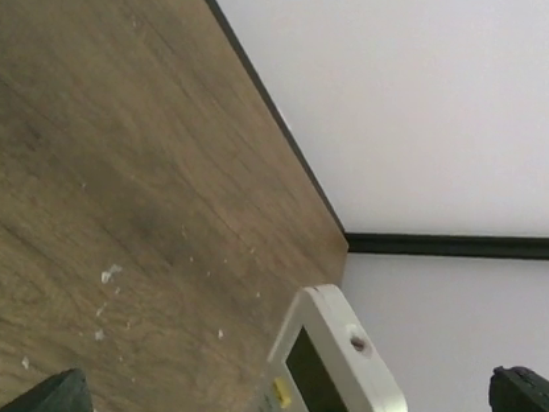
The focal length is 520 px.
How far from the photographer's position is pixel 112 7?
1.320 ft

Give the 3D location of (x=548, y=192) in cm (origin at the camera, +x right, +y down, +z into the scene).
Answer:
(38.4, -2.0, 71.3)

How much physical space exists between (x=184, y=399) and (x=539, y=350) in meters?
0.548

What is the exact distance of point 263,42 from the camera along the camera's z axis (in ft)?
1.965

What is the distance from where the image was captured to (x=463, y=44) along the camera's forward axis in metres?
0.537

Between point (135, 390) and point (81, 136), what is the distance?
0.207 metres

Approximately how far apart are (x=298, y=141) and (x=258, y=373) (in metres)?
0.324

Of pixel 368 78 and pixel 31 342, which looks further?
pixel 368 78

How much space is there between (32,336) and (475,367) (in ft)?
2.142

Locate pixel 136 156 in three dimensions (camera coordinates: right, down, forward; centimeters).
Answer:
(-11.2, -4.0, 42.5)

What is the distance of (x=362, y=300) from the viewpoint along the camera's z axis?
0.896 metres

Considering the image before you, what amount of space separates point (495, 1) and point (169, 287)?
0.406 metres

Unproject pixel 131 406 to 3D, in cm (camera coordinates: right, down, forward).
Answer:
(-11.5, 16.1, 41.6)

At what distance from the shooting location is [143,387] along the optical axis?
0.429 meters

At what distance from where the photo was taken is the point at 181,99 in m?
0.480

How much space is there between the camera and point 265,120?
2.076ft

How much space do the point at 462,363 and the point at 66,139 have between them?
0.666 m

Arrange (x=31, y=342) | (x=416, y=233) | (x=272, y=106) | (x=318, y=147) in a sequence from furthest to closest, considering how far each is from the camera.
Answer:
(x=416, y=233), (x=318, y=147), (x=272, y=106), (x=31, y=342)

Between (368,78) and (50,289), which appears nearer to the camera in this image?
(50,289)

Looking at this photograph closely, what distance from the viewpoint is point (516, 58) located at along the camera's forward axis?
53.6 centimetres

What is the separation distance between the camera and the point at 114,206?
403 millimetres

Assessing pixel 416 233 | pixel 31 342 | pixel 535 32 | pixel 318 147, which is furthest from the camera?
pixel 416 233

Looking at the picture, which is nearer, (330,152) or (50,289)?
(50,289)
